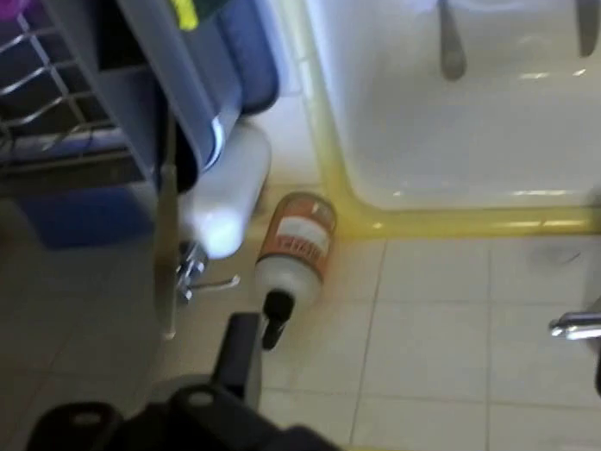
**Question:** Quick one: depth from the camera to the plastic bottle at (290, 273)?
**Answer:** Approx. 23.2 in.

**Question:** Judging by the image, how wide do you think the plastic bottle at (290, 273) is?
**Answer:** Approx. 2.5 in.

